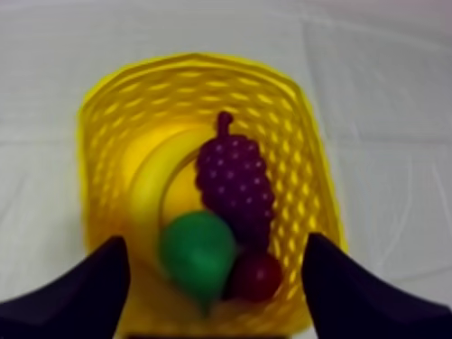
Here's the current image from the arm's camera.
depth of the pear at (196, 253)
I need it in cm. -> ~25.4 centimeters
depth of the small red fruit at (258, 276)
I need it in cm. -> ~25.3 centimeters
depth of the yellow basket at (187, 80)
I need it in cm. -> ~27.8 centimeters
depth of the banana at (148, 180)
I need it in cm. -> ~30.1 centimeters
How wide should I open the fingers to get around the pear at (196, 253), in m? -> ~0.060 meters
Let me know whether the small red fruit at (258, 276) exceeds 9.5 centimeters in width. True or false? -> false
